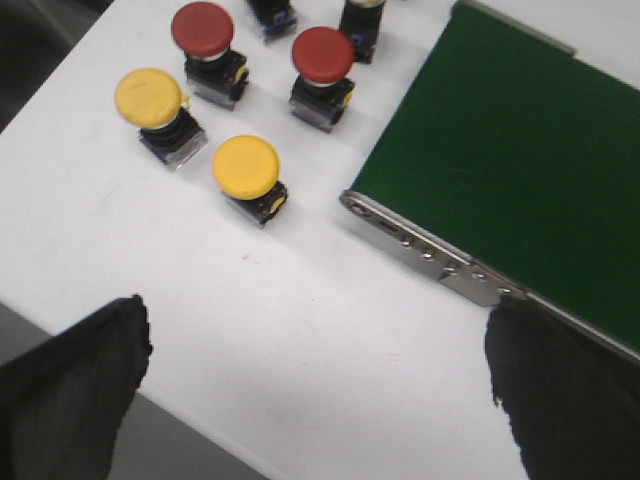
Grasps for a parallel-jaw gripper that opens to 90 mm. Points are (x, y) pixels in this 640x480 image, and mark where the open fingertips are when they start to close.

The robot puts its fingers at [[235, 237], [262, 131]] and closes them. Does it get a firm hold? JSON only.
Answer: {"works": true}

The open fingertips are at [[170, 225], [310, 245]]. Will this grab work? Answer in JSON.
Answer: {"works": false, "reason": "slips"}

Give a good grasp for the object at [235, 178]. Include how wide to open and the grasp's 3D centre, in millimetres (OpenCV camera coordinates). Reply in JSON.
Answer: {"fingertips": [[203, 196], [297, 169]], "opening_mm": 60, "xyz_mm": [-43, -22, 303]}

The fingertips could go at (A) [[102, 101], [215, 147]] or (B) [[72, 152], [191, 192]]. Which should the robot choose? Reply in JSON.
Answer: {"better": "A", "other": "misses"}

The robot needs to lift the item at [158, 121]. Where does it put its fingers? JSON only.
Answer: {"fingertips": [[118, 142], [204, 98]]}

